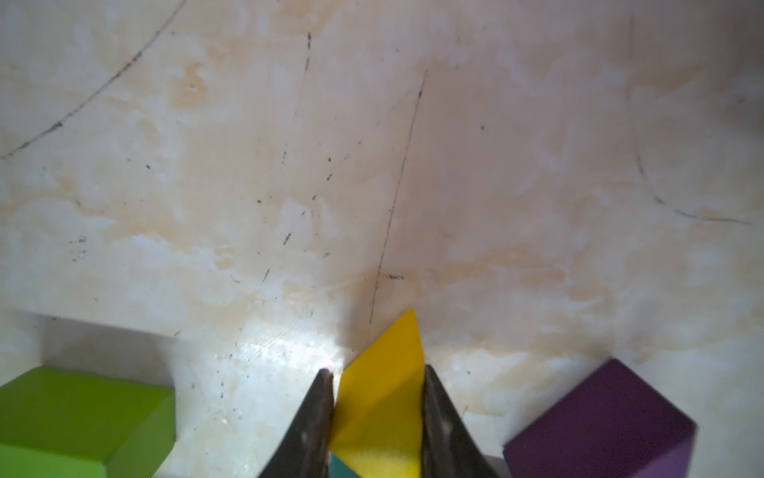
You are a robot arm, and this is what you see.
distance, fingertips to the dark green block at (83, 425)	4.1 inches.
